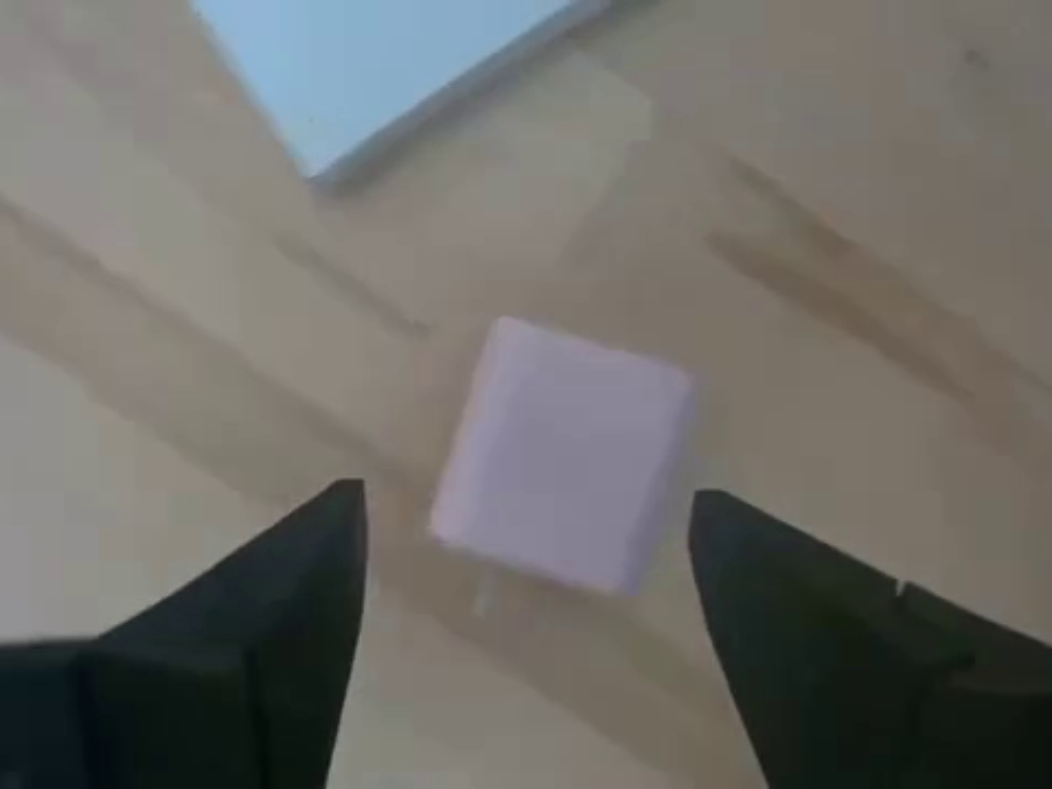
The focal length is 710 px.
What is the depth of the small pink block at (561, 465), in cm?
13.4
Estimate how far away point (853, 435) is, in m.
0.154
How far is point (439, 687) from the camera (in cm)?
16.4
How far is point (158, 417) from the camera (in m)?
0.157
